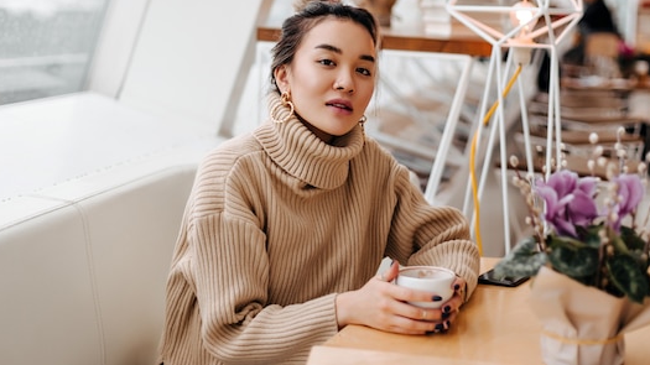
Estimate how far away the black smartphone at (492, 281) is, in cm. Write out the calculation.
Edge pixels: (479, 275), (528, 280)
Actual span parallel to the image plane ≈ 8.7 cm
Span in pixels = √((528 - 479)² + (280 - 275)²) = 49 px
Focal length ≈ 890 px
Distance from the camera = focal length · actual span / span in pixels = 890 · 8.7 / 49 = 158.0 cm
